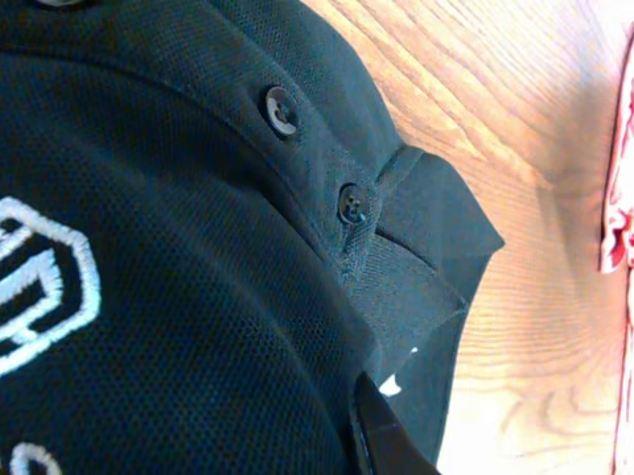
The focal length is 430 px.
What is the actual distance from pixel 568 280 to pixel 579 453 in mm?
215

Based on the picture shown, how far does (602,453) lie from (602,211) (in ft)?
1.051

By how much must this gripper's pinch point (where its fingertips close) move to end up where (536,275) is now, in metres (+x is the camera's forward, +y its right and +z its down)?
(0.275, 0.192, -0.001)

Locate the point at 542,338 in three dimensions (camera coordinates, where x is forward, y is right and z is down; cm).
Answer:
(38.6, 20.7, 9.3)

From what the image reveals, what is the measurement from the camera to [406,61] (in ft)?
0.780

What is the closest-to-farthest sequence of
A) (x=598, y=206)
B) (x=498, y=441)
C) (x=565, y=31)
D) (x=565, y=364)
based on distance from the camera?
(x=498, y=441) → (x=565, y=31) → (x=565, y=364) → (x=598, y=206)

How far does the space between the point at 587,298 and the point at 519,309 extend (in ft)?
0.587

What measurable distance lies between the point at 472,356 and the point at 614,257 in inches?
12.51

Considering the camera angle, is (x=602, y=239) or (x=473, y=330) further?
(x=602, y=239)

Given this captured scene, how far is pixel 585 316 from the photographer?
1.537 ft

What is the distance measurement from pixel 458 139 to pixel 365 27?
0.334 ft

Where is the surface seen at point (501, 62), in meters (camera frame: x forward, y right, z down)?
(0.311, 0.136, -0.129)

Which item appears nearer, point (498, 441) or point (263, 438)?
point (263, 438)

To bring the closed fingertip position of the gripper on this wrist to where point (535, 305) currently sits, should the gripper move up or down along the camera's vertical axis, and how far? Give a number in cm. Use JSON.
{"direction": "down", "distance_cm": 2.6}

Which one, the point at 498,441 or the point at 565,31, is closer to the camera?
the point at 498,441

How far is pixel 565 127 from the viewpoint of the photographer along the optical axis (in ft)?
1.322

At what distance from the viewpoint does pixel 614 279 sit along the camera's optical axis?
0.539m

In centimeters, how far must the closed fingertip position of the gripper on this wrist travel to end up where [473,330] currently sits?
23.6

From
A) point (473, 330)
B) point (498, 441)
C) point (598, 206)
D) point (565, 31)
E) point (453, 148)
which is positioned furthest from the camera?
point (598, 206)

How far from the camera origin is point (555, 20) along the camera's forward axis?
14.70 inches

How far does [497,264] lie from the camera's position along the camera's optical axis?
0.320 meters

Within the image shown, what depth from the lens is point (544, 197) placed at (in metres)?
0.376

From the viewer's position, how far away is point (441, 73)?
261 millimetres

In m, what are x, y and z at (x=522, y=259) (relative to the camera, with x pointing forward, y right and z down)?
(0.350, 0.170, 0.018)

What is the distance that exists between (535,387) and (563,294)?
98 mm

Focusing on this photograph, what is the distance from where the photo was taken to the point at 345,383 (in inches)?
3.09

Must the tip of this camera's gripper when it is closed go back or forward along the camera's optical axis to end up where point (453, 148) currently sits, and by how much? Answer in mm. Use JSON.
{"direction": "forward", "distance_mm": 179}
